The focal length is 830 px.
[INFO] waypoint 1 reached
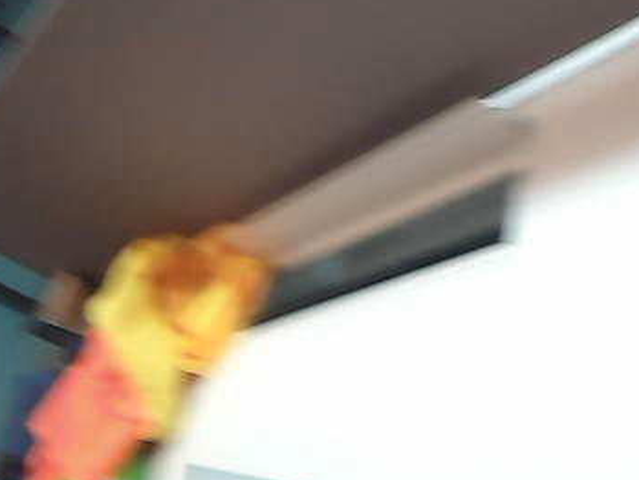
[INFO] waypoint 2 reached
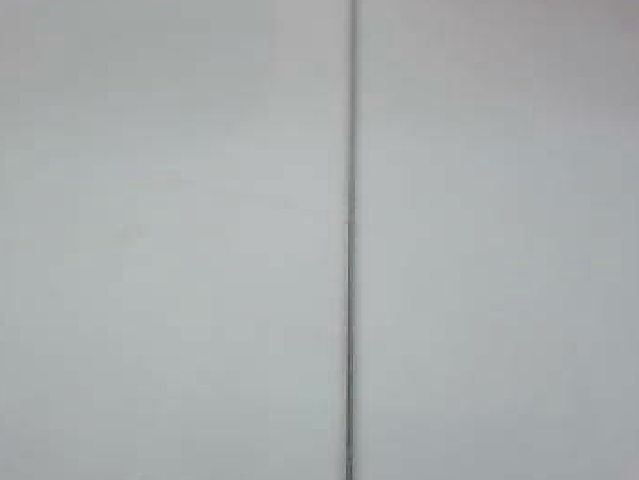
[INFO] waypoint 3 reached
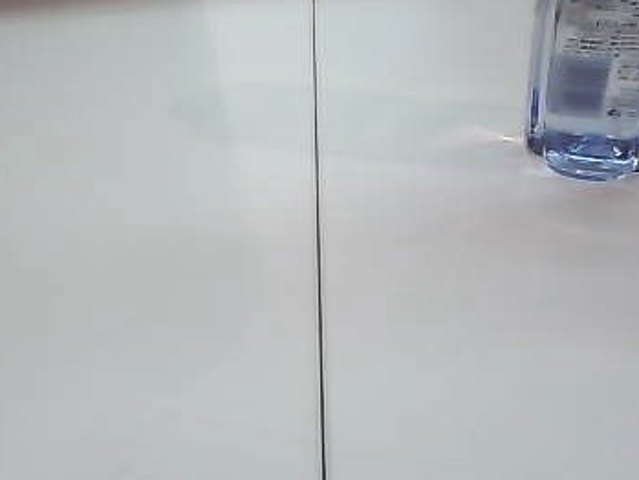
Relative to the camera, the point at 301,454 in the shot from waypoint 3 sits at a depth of 0.267 m.
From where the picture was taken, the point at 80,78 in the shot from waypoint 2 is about 0.269 m away.
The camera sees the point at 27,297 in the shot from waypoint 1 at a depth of 3.102 m.
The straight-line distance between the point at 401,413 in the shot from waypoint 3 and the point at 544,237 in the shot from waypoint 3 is 0.110 m.
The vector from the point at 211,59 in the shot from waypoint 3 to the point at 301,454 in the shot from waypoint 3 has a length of 0.299 m.
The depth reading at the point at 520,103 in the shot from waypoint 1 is 0.661 m.
